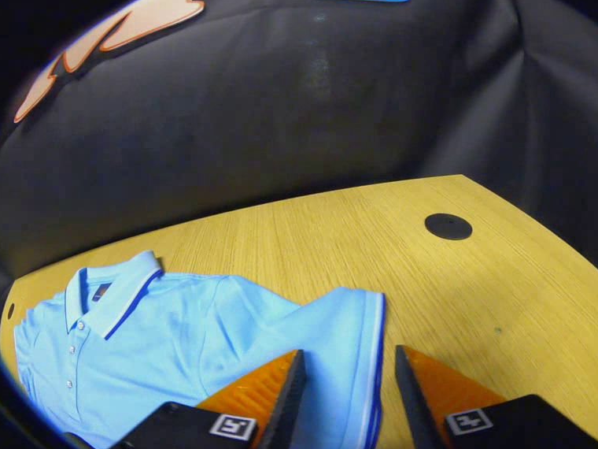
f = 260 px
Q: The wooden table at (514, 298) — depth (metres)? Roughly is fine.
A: Somewhere near 0.13 metres.
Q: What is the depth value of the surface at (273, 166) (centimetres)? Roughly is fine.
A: Looks like 32 centimetres.
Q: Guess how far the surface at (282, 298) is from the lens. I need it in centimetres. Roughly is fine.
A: That's 18 centimetres.
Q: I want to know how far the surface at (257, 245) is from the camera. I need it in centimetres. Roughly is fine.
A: It's roughly 25 centimetres from the lens.
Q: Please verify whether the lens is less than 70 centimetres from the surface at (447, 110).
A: Yes.
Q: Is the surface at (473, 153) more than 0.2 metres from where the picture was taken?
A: Yes.
